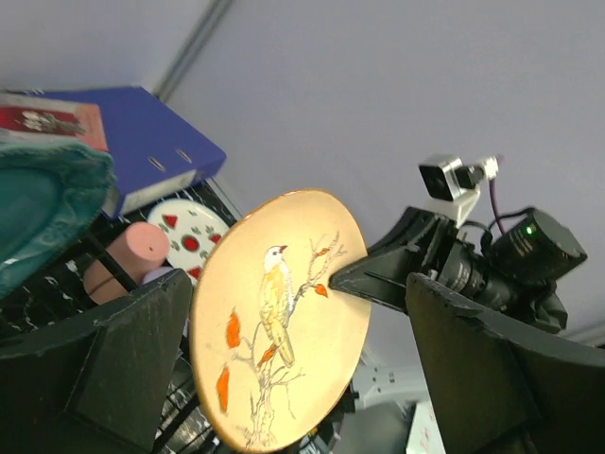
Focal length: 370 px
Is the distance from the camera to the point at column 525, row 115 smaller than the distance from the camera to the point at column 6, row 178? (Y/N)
N.
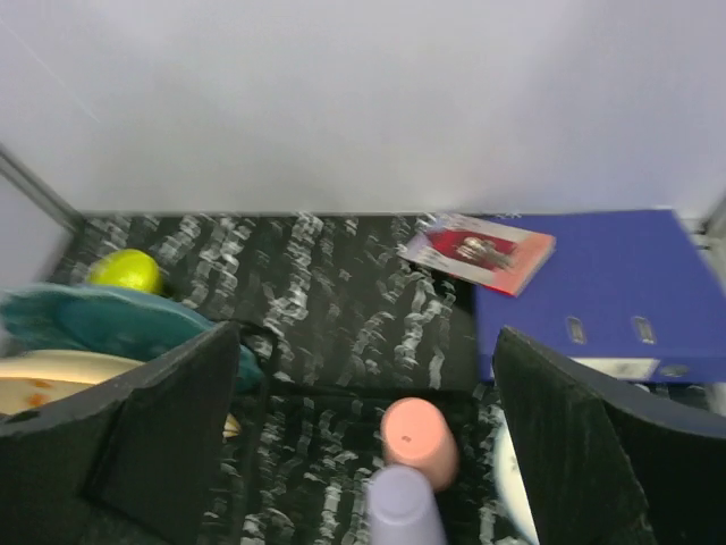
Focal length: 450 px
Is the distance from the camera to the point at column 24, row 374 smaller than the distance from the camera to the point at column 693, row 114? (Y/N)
Y.
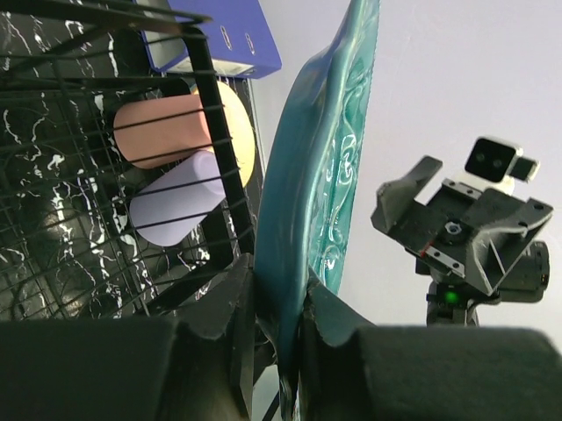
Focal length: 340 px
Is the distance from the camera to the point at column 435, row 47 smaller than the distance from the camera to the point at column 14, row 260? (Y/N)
N.
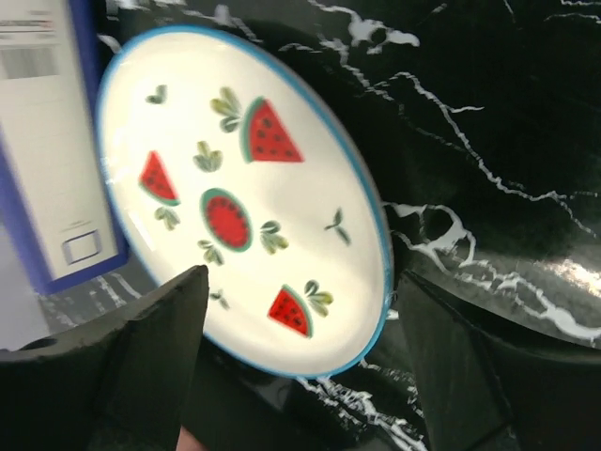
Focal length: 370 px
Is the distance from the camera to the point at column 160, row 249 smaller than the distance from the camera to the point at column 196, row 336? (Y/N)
N.
